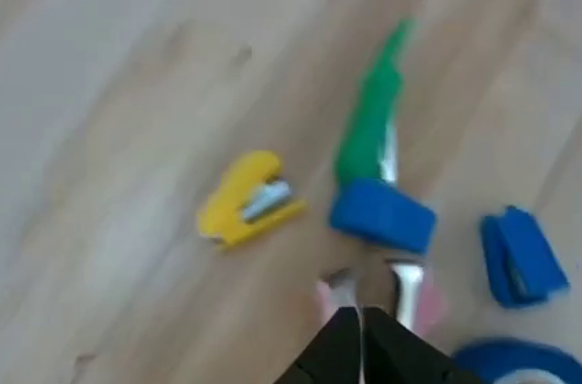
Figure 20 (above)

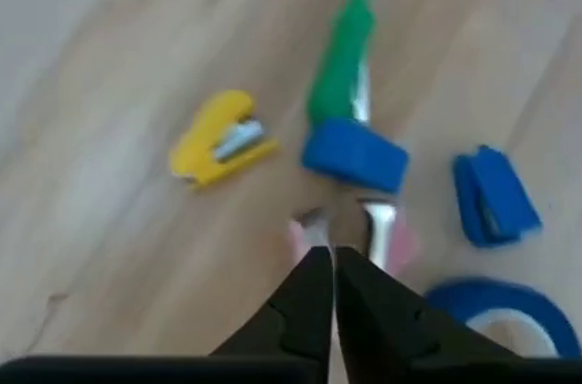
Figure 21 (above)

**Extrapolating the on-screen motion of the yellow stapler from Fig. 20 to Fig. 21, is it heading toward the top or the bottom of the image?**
The top

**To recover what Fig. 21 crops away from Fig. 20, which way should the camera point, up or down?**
Up

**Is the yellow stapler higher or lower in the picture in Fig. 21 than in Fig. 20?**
Higher

